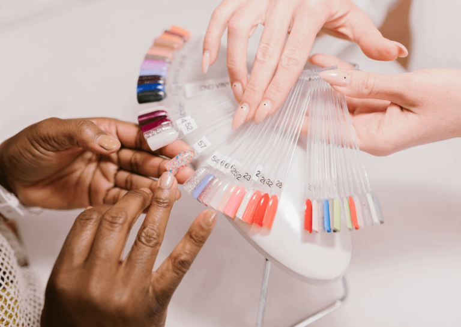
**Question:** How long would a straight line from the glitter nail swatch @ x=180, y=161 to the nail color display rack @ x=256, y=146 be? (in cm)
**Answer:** 5.7

